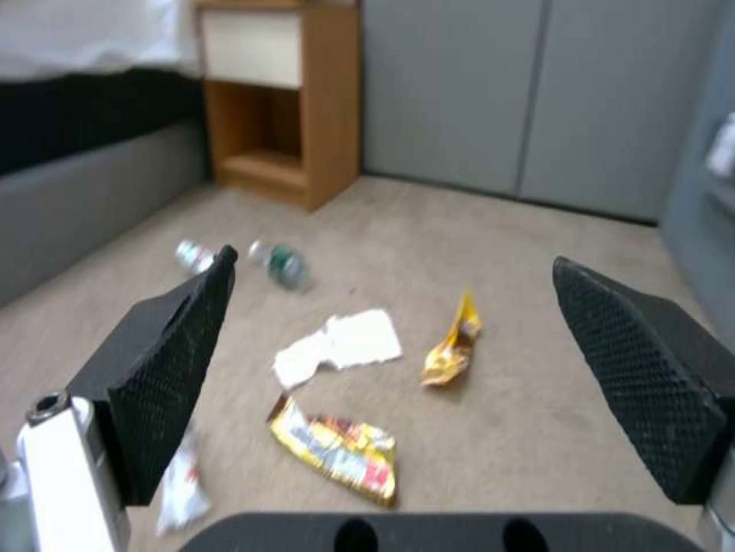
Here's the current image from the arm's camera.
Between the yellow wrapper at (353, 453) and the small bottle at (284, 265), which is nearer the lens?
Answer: The yellow wrapper
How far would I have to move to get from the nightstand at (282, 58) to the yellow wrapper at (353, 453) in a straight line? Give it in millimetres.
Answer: 787 mm
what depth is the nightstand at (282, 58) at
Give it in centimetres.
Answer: 96.5 cm
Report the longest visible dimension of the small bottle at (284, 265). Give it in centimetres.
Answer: 16.2 cm
